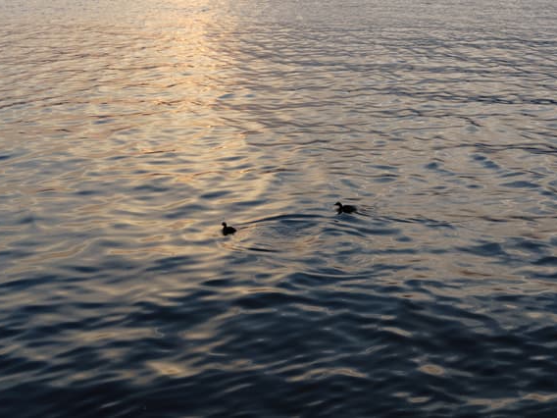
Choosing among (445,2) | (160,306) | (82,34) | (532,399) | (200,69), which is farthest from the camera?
(445,2)

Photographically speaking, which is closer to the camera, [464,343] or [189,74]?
[464,343]

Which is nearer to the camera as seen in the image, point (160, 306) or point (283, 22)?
point (160, 306)

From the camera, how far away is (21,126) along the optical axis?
86.6 feet

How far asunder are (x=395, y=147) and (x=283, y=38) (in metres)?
31.5

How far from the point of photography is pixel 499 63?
3876 centimetres

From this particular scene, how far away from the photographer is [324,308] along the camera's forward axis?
12.3m

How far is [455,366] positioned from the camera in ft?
34.1

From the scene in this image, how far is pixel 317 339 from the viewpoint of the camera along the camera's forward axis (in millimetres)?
11329

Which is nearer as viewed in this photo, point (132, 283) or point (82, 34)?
point (132, 283)

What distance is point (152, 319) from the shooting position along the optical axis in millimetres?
12191

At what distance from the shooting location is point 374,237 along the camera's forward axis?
1539 centimetres

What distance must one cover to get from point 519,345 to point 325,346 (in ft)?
9.69

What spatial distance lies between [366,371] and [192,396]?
2.49 meters

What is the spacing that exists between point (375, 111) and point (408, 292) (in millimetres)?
16494

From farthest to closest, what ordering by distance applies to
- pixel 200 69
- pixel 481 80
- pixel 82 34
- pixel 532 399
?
pixel 82 34 → pixel 200 69 → pixel 481 80 → pixel 532 399

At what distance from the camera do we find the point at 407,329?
11.5m

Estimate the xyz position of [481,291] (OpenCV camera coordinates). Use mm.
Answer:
(3623, 1482, 12910)

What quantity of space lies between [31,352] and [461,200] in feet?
35.7

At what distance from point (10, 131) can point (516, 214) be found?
1753 centimetres

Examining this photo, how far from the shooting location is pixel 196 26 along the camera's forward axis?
210 ft

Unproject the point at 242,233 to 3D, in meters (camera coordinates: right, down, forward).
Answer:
(-0.79, 0.53, 15.96)

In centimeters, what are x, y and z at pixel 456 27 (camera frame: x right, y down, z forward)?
(1336, -1358, 5418)
